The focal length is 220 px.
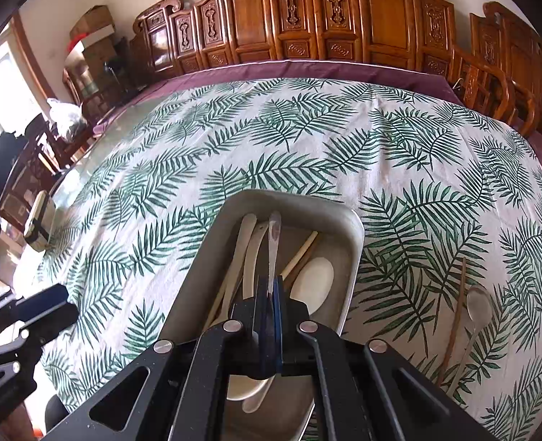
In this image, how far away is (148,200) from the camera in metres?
0.30

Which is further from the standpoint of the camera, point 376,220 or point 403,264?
point 376,220

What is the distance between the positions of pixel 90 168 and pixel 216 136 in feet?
1.35

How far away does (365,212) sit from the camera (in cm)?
22.5

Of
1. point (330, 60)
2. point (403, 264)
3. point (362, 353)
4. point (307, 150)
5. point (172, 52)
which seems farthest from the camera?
point (172, 52)

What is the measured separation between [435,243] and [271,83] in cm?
47.9

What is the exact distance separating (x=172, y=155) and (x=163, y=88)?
1.09 metres

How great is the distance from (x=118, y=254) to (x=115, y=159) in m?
0.30

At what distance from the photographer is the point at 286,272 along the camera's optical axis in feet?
0.65

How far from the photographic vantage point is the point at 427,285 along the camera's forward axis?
0.549 feet

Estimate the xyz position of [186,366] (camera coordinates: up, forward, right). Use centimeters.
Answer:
(-5.2, 6.3, -3.0)

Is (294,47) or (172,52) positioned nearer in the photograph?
(294,47)

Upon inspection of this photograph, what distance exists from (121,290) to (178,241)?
10.4 cm

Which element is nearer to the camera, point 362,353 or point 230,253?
point 362,353

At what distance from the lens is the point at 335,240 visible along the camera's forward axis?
0.677 ft

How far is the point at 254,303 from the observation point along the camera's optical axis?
0.10 m

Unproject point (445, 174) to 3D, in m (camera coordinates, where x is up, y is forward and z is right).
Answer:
(0.066, 0.233, 0.243)

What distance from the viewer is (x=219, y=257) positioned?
0.20 m

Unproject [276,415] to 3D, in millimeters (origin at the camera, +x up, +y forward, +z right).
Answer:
(-161, 131, 5)

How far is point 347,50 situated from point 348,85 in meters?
0.68

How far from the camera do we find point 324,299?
0.570 ft

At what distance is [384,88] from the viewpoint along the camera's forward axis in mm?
383

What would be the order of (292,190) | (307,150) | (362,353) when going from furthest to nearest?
(307,150)
(292,190)
(362,353)
